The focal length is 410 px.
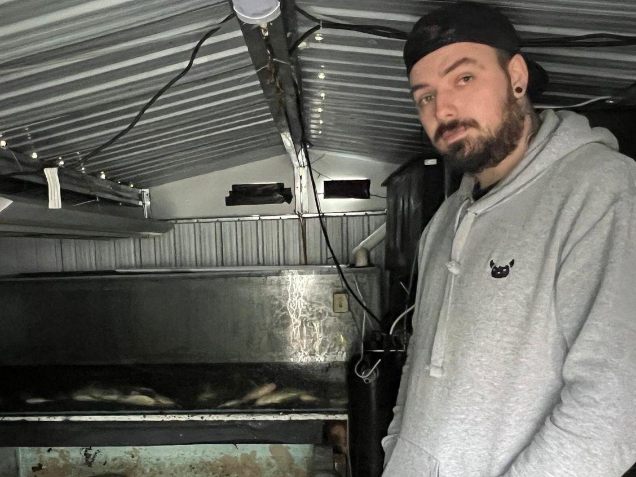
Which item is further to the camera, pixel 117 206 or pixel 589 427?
pixel 117 206

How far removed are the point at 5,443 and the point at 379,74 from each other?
274cm

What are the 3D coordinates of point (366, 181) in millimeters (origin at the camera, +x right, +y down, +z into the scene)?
(409, -497, 3668)

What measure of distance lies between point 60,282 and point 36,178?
2.06ft

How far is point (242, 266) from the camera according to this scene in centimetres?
357

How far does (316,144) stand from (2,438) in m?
2.88

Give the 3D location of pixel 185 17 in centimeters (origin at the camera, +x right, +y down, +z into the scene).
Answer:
(-40, -66, 120)

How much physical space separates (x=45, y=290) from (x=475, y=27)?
2.39 metres

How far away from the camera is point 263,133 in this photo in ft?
9.28

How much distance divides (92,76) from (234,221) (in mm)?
2357

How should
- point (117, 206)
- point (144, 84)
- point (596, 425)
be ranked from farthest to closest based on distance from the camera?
1. point (117, 206)
2. point (144, 84)
3. point (596, 425)

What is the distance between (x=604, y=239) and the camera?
32.3 inches

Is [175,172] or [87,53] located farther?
[175,172]

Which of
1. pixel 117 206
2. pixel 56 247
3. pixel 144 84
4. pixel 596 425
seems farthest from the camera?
pixel 56 247

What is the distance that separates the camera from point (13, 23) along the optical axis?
984mm

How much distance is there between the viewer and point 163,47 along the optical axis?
1330mm

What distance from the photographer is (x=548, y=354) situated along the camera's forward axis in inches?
34.7

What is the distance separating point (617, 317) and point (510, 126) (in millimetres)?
458

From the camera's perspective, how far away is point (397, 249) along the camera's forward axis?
106 inches

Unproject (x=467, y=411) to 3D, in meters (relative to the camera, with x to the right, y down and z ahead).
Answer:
(0.33, 0.39, 0.96)

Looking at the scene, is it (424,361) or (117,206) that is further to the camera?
(117,206)

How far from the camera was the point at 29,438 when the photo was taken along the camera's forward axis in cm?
215

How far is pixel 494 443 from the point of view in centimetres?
94
